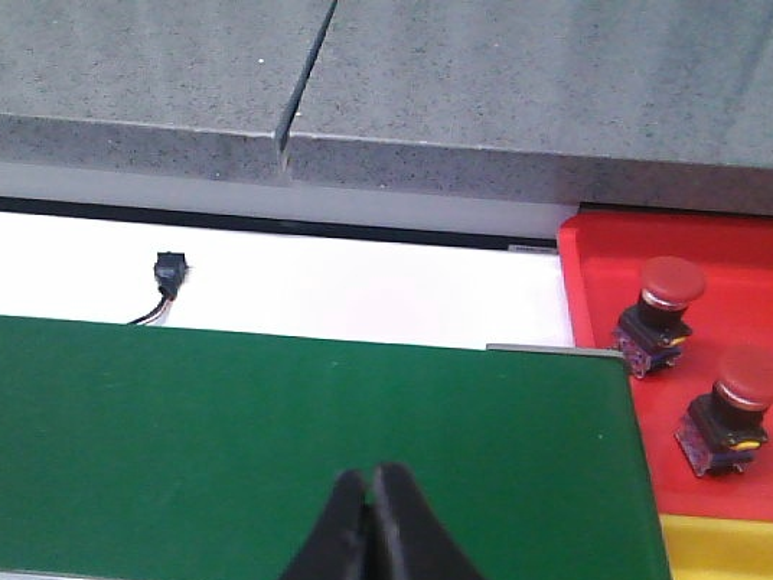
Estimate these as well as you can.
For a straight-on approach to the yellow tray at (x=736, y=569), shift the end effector 190 mm to the right and 179 mm down.
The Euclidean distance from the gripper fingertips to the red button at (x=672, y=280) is 363 mm.
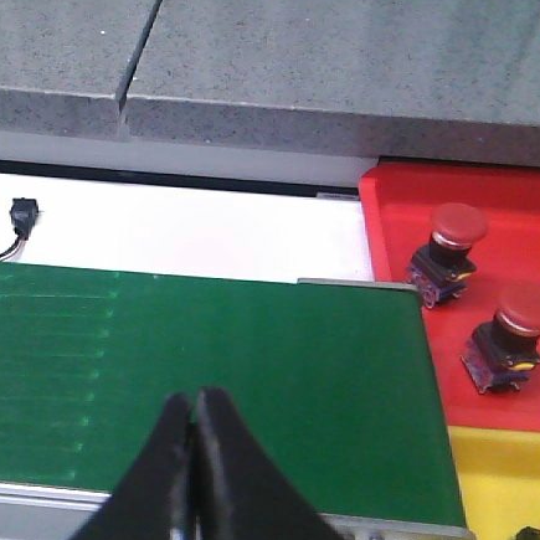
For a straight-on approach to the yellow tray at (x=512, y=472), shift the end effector 190 mm to the right and 173 mm down.
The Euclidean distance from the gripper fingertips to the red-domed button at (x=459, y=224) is 359 mm.
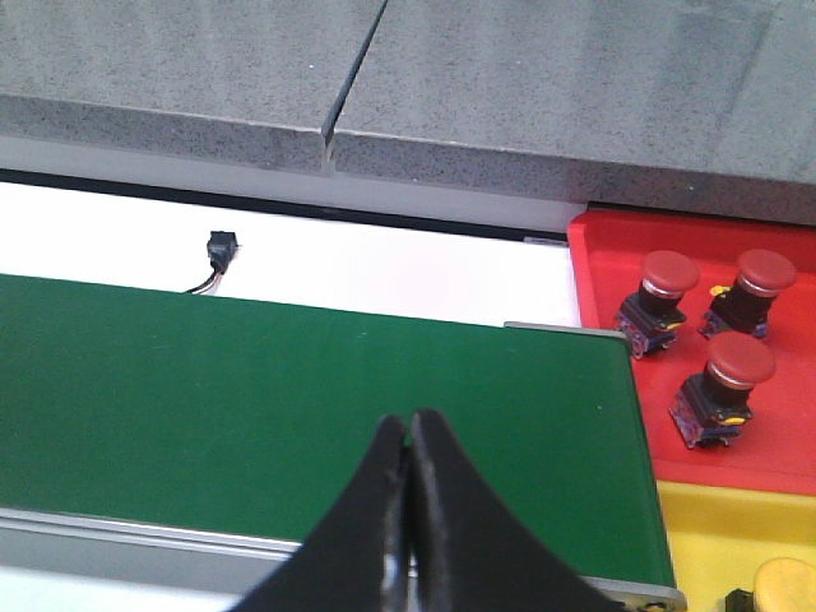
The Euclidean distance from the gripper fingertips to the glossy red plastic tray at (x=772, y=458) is 383 mm.
